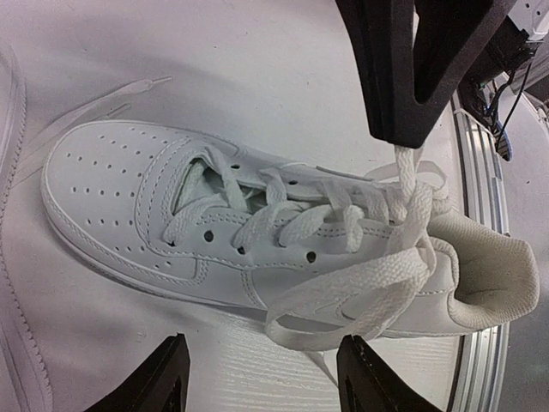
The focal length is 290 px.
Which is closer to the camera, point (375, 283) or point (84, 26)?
point (375, 283)

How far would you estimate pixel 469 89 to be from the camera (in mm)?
360

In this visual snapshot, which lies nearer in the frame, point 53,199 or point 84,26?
point 53,199

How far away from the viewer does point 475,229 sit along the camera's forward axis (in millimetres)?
140

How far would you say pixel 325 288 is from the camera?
0.095 metres

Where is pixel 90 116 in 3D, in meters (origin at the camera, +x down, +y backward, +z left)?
(-0.060, -0.175, 0.125)

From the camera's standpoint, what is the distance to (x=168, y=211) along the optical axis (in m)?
0.105

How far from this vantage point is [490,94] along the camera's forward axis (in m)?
0.393

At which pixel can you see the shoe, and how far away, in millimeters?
[111,184], 111 millimeters

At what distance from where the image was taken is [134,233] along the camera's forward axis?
0.108 meters

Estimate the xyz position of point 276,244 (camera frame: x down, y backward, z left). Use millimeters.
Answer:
(16, -104, -3)

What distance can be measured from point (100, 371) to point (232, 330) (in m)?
0.086

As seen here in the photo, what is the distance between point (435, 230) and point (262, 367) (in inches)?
5.18

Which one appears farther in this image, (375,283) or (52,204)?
(52,204)

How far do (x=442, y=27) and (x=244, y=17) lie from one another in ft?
0.784

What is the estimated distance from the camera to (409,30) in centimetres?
6.4

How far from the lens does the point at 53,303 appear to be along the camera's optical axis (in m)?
0.133

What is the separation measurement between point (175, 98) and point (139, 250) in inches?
5.33

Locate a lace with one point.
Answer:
[408,172]
